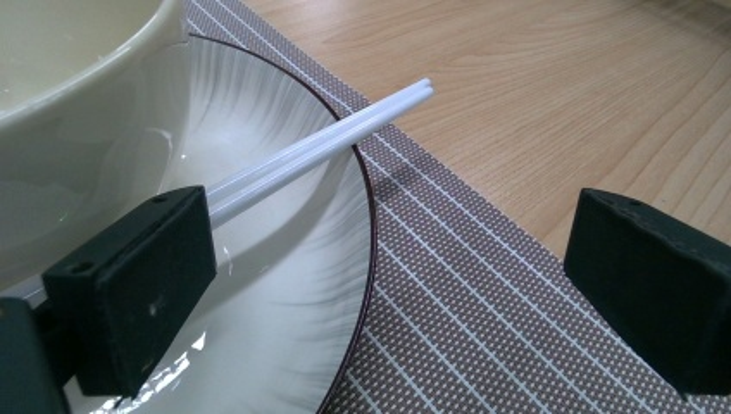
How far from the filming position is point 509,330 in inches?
4.86

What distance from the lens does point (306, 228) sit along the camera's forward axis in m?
0.12

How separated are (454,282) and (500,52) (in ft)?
0.55

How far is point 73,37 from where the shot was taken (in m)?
0.12

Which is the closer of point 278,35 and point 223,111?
point 223,111

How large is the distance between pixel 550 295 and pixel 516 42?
0.595 feet

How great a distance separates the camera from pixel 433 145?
17.4cm

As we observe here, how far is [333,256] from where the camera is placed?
0.11 m

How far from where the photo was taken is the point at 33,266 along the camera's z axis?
0.07 m

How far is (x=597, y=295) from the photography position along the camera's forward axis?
81 millimetres

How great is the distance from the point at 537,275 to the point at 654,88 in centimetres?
17.6

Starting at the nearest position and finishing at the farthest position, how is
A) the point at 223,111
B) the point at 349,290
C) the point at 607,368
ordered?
the point at 349,290
the point at 607,368
the point at 223,111

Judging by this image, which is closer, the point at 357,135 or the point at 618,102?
the point at 357,135

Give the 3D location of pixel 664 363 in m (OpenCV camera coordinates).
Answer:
(0.053, 0.028, 0.066)

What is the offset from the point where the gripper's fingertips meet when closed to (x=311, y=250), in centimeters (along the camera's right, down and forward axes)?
(-2.7, 0.7, 0.6)

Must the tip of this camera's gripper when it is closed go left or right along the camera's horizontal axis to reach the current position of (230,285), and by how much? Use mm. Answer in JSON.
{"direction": "left", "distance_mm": 51}

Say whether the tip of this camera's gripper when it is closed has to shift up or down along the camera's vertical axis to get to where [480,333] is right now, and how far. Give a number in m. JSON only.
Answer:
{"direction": "down", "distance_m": 0.034}

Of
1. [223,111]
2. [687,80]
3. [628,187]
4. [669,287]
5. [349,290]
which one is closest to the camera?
[669,287]

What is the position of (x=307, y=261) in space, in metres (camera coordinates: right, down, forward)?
(-0.018, 0.017, 0.117)

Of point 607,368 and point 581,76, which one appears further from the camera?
point 581,76

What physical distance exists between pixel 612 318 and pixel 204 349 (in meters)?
0.10

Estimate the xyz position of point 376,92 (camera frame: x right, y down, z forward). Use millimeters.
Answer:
(6, -59, 194)

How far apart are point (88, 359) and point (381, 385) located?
7.6 cm

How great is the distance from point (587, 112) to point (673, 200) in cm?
6.3

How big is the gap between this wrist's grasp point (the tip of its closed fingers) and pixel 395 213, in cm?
3.4

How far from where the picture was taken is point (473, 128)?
185 mm

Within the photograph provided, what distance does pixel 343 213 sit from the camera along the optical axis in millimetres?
116
